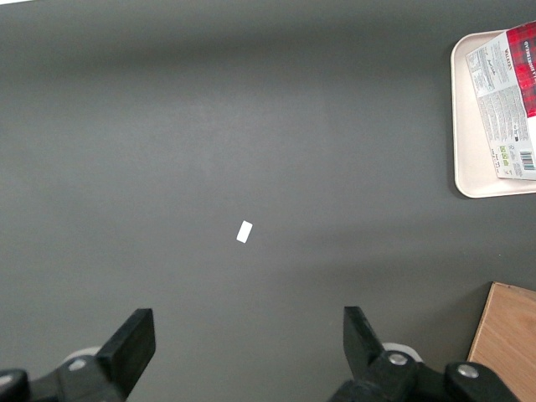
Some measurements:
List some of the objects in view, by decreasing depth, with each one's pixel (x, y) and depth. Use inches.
small white rectangle: [245, 229]; 22.3 in
white plastic tray: [475, 174]; 21.2 in
wooden block: [504, 341]; 20.2 in
red and white box: [502, 70]; 18.1 in

